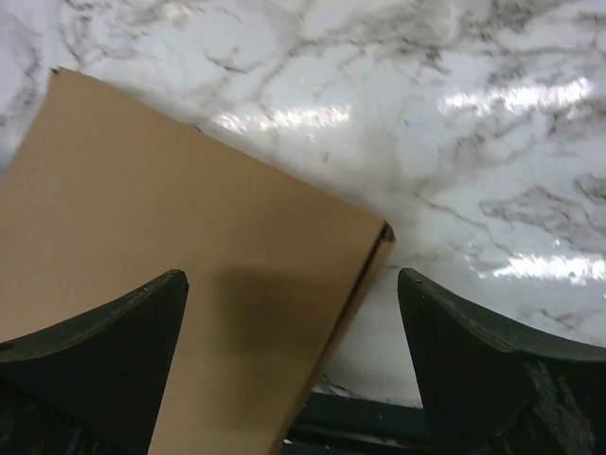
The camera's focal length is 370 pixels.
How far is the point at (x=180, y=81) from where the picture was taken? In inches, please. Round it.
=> Approximately 9 inches.
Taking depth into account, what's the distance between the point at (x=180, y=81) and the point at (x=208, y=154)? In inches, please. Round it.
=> Approximately 3 inches.
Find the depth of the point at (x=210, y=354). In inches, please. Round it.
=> Approximately 7 inches.
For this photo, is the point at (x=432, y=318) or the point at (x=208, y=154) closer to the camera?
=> The point at (x=432, y=318).
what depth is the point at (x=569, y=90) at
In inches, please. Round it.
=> Approximately 6 inches.
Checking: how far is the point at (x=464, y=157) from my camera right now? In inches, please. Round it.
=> Approximately 7 inches.
